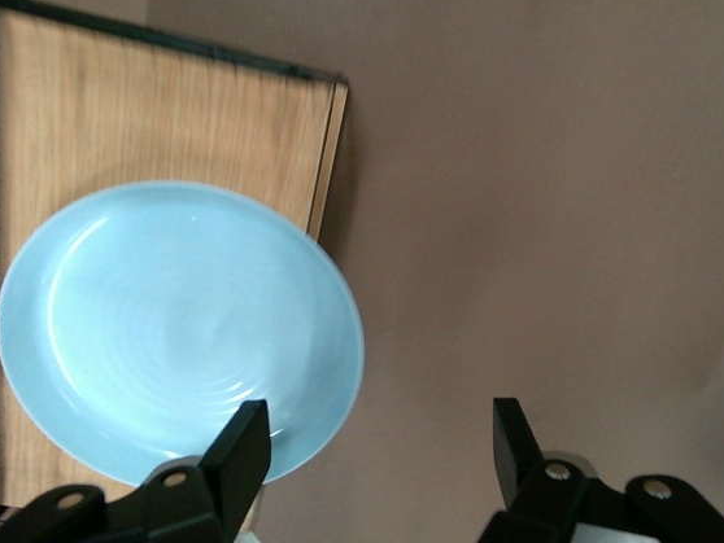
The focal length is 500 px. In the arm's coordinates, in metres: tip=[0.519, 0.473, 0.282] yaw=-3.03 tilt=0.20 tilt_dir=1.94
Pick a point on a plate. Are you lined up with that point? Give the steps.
Plate: at (164, 303)
Where the gripper would land: (380, 204)
Error right in the picture ~ -0.112 m
Error up in the picture ~ -0.007 m
Picture right, in the arm's axes = (cos(yaw), sin(yaw)) = (cos(-3.03), sin(-3.03)) = (-0.994, -0.111)
Picture up, in the arm's axes = (-sin(yaw), cos(yaw)) = (0.111, -0.994)
Move = error right * picture right + error up * picture up = -0.112 * (-0.994, -0.111) + (-0.007) * (0.111, -0.994) = (0.111, 0.019) m
New position = tip + move = (0.519, 0.473) + (0.111, 0.019) = (0.630, 0.492) m
Length of the move = sqrt(0.111**2 + 0.019**2) = 0.113 m
Lined up (within 0.02 m)? 0.113 >= 0.02, so no
